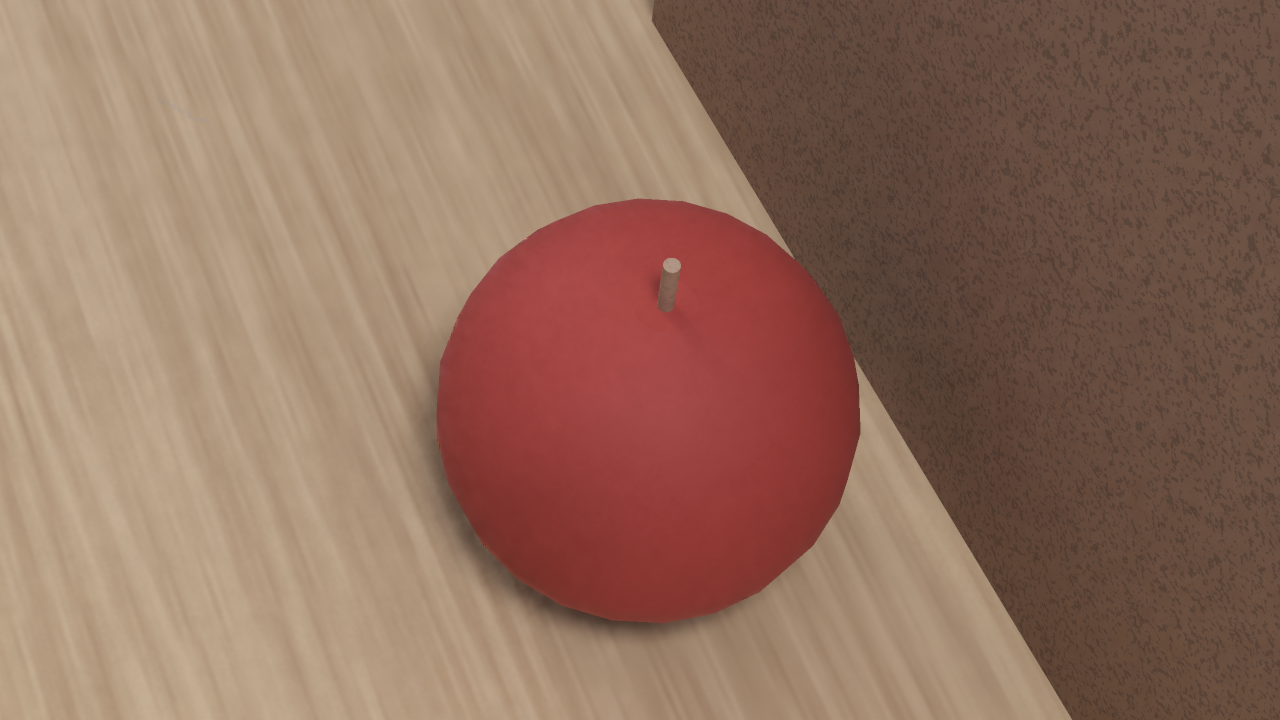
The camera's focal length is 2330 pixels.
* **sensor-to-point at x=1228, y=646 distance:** 31.3 cm
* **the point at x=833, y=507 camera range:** 35.0 cm
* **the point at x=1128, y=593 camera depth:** 33.4 cm
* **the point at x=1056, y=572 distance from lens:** 35.4 cm
